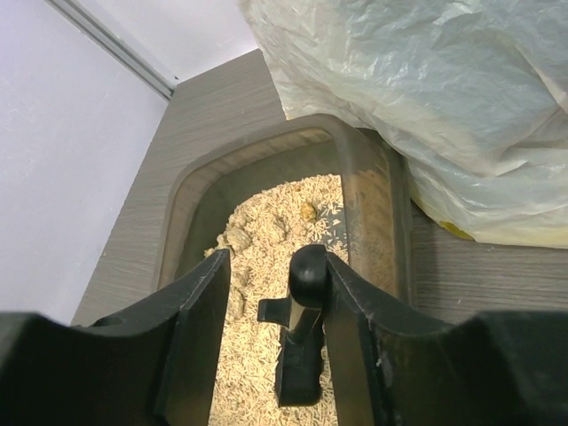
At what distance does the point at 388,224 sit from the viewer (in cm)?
24.6

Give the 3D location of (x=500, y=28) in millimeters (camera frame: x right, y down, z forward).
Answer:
(105, -90, 165)

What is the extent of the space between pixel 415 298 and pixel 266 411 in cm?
16.1

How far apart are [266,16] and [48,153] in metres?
0.607

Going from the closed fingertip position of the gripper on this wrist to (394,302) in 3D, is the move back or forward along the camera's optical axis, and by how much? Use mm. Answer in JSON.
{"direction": "back", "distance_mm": 59}

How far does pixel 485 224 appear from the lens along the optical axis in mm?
241

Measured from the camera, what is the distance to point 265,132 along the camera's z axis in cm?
31.5

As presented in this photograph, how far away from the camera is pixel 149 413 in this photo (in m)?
0.068

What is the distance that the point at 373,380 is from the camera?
0.071m

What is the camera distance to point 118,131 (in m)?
0.747

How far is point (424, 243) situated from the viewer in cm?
30.0

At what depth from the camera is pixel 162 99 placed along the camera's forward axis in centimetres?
83.7

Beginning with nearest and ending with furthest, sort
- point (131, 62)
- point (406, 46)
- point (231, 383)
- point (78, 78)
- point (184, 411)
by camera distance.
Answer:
point (184, 411), point (406, 46), point (231, 383), point (78, 78), point (131, 62)

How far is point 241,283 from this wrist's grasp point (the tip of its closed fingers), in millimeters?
232

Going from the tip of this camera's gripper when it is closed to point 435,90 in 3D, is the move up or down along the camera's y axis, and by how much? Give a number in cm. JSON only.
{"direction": "up", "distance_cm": 8.7}

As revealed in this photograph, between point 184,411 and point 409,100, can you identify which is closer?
point 184,411

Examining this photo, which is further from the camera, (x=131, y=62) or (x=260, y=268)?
(x=131, y=62)

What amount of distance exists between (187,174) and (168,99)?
562 mm

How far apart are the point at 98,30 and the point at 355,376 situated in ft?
2.763

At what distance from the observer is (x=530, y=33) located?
16.2cm

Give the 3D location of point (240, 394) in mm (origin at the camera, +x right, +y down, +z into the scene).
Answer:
(-36, 164, 320)

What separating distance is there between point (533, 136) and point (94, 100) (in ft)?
2.494

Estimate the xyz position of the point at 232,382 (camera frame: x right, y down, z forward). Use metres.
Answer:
(-0.044, 0.156, 0.327)

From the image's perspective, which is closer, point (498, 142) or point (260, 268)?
point (498, 142)

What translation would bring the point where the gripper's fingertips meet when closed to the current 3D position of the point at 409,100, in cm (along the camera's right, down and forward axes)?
(7.5, -8.3, 4.4)

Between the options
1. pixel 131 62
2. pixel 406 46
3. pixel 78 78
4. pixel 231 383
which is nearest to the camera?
pixel 406 46

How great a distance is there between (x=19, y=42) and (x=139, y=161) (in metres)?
0.291
